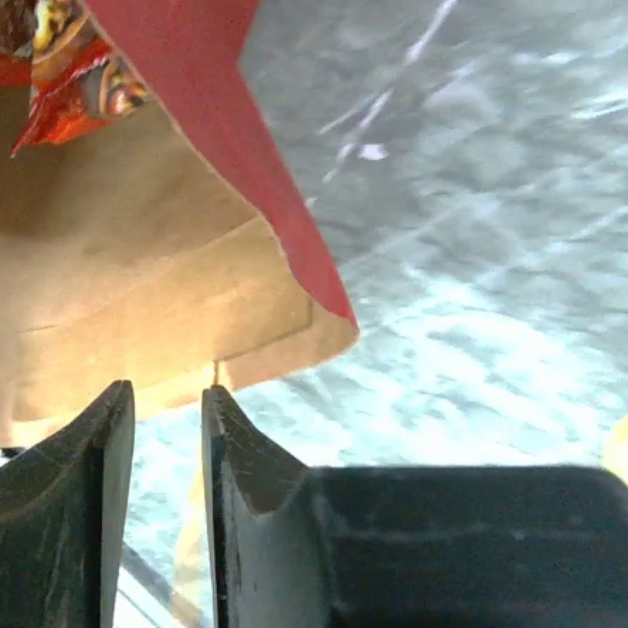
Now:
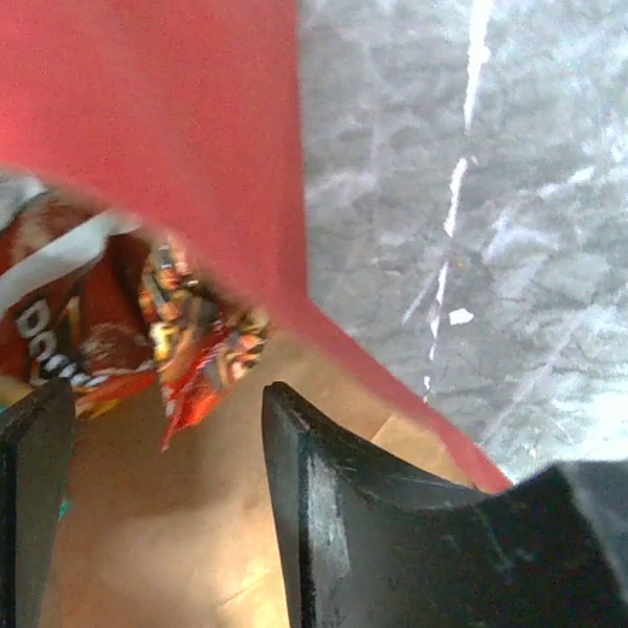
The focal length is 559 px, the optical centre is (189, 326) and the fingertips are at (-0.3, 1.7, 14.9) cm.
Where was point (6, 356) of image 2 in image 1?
out of view
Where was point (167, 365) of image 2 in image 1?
[43, 58]
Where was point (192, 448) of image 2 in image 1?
[53, 176]
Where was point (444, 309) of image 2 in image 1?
[362, 138]
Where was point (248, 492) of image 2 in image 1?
[93, 240]
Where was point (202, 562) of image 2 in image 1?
[22, 287]
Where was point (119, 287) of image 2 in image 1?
out of view
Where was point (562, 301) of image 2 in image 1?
[465, 177]
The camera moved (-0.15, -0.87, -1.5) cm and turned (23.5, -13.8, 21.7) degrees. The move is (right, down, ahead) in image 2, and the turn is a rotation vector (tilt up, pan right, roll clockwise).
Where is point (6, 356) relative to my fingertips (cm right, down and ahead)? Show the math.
In image 1: out of view, so can't triangulate
Depth ≈ 19.8 cm
Right of the camera = (x - centre x) × depth / focal length = (6 - 189) × 19.8 / 559 = -6.5 cm
Down from the camera = (y - centre y) × depth / focal length = (356 - 326) × 19.8 / 559 = 1.1 cm
From the fingertips = (right, down, depth) - fingertips = (-6.5, 1.1, 19.8) - (-0.3, 1.7, 14.9) = (-6.2, -0.6, 4.9) cm
If I closed now, would that point be between the fingertips? no
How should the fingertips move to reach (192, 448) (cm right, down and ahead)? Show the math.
In image 1: (53, 176)
Lens distortion: small
With the camera's turn undone = (53, 176) rotated by (-23.5, 13.8, -21.7) degrees = (189, 439)
Shift in y = 439 - 448 = -9 px, too small to triangulate
Depth ≈ 26.5 cm
Right of the camera = (x - centre x) × depth / focal length = (192 - 189) × 26.5 / 559 = 0.1 cm
Down from the camera = (y - centre y) × depth / focal length = (448 - 326) × 26.5 / 559 = 5.8 cm
From the fingertips = (right, down, depth) - fingertips = (0.1, 5.8, 26.5) - (-0.3, 1.7, 14.9) = (0.4, 4.1, 11.6) cm
If I closed now, would that point be between the fingertips? no
